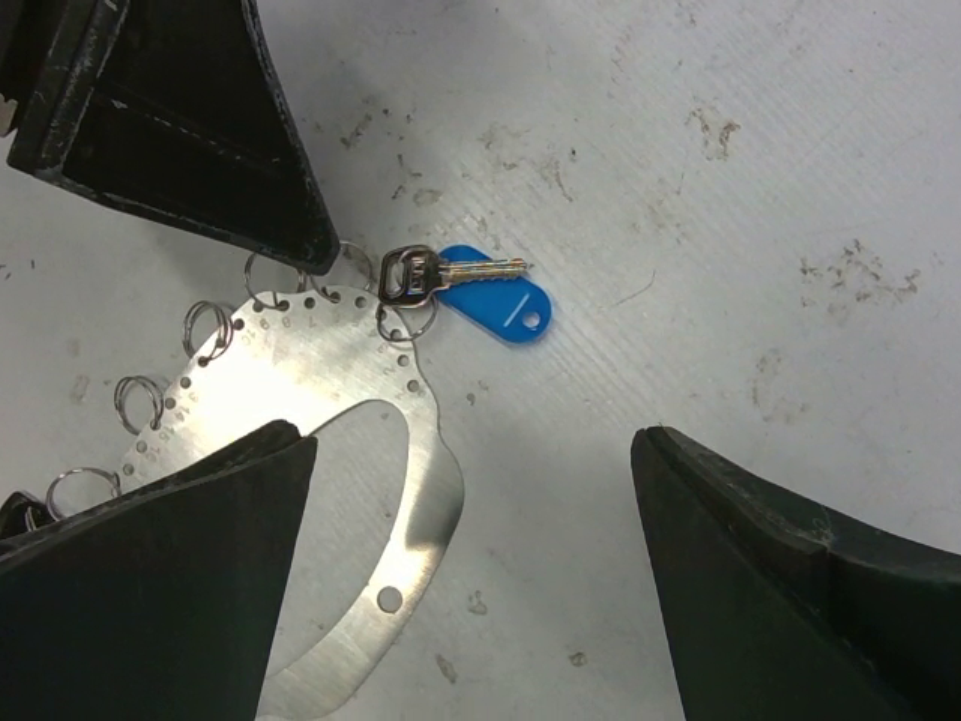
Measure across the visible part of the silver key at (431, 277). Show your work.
Actual span ~ 5.1 cm
Endpoints: (380, 277), (518, 277)
Span in pixels = 518 - 380 = 138 px
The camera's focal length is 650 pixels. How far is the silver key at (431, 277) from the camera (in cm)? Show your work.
Distance = focal length * actual span / span in pixels = 650 * 5.1 / 138 = 24.0 cm
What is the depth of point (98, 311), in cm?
25.4
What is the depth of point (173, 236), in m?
0.253
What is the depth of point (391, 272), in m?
0.239
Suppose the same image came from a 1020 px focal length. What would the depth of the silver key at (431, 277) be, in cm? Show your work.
Distance = focal length * actual span / span in pixels = 1020 * 5.1 / 138 = 37.7 cm
